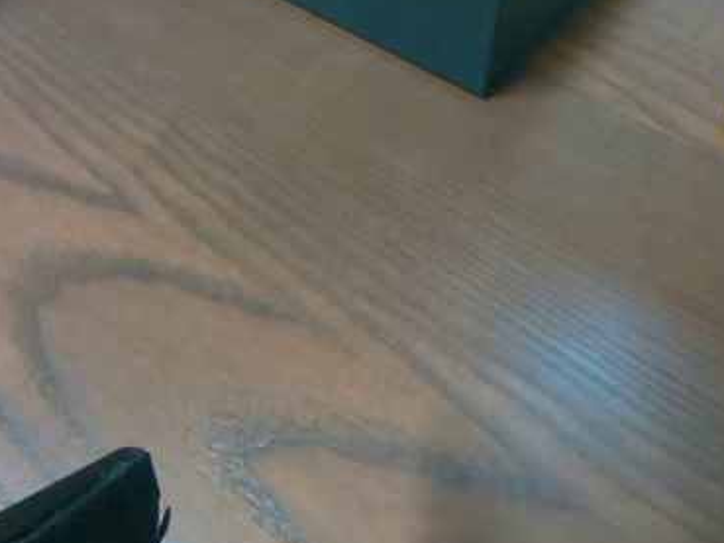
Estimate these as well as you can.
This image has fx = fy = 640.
Q1. Nearer to camera: point (675,228), or point (281,445)?
A1. Point (281,445)

Q2. Please report the distance between the lens and point (61,14). A rough figure will do.
A2. ~33 cm

Q3. How far is point (587,191) from where the picture was taken? A rough figure will do.
A3. ~27 cm

Q4. Tell me the distance from the viewpoint to point (205,283). A rough figure will do.
A4. ~24 cm

Q5. How far are point (560,236) and point (587,191) from each other? A rough figure will do.
A5. ~3 cm

